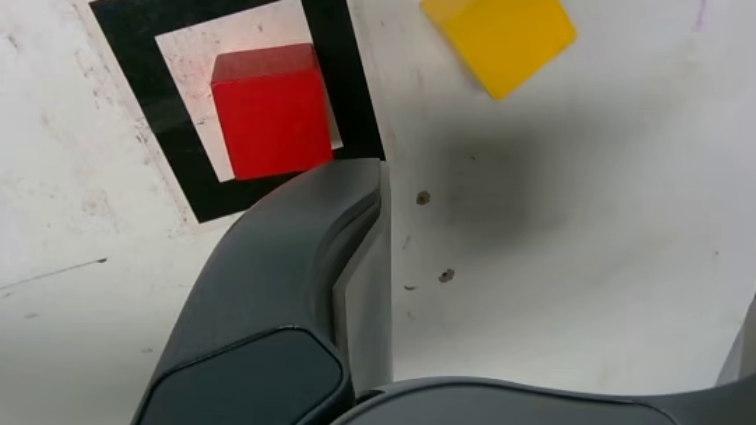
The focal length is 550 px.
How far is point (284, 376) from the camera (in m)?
0.071
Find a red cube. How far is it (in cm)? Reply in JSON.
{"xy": [267, 90], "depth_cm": 20.3}
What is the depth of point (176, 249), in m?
0.279
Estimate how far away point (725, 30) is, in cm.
26.4
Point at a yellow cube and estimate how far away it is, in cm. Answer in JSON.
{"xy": [496, 9], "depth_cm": 20.4}
